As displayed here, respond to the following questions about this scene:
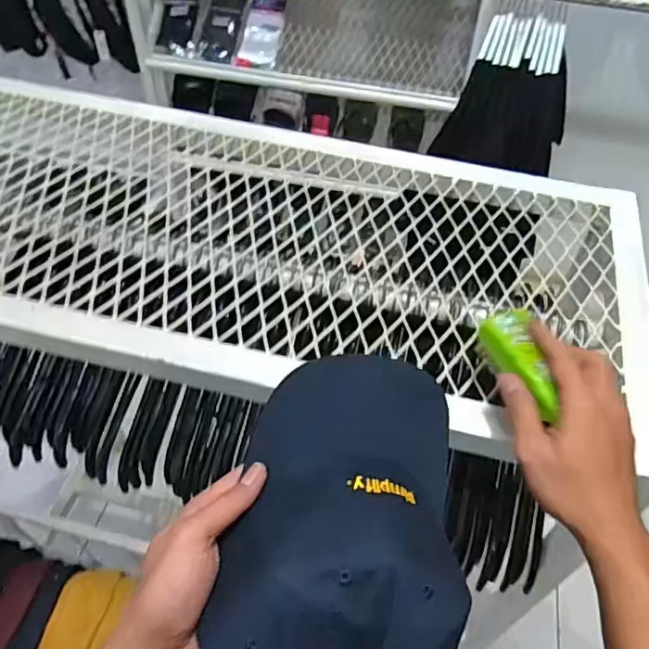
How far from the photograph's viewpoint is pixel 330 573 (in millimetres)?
315

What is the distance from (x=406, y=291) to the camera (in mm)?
582

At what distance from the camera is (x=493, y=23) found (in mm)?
1186

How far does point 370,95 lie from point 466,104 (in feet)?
1.075

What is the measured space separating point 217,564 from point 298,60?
53.10 inches

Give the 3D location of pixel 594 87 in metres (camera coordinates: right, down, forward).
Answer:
(0.733, -0.643, 1.505)

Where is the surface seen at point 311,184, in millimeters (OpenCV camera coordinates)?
(-15, -170, 694)

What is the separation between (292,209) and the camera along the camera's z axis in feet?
2.189

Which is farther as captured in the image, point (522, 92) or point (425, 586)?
point (522, 92)

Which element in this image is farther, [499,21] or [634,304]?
[499,21]

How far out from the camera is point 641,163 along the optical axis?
161.8cm

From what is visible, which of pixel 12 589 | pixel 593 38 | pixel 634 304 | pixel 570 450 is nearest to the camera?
pixel 570 450

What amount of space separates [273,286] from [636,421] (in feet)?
1.194

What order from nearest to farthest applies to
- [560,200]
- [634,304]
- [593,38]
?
[634,304]
[560,200]
[593,38]

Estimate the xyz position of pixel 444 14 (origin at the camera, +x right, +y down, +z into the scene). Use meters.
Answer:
(0.301, -0.777, 1.410)

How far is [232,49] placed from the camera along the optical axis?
4.741ft

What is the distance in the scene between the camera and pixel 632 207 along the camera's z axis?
2.194ft

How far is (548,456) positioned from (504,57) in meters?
1.079

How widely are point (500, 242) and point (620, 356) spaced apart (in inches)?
7.21

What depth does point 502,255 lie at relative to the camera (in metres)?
0.617

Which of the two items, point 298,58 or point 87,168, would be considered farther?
point 298,58

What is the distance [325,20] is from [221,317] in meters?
1.181

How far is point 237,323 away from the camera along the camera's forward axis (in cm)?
54.9
